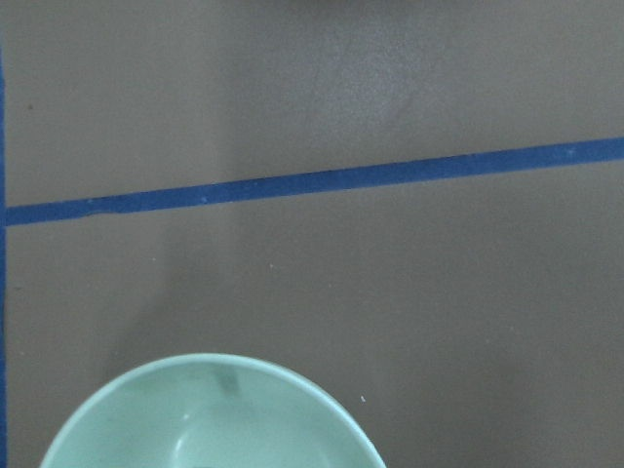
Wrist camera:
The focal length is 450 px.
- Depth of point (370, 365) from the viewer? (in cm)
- 20.3 cm
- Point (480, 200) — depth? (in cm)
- 20.3 cm
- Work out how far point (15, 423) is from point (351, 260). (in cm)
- 18.6 cm
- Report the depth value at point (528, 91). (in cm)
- 20.4 cm
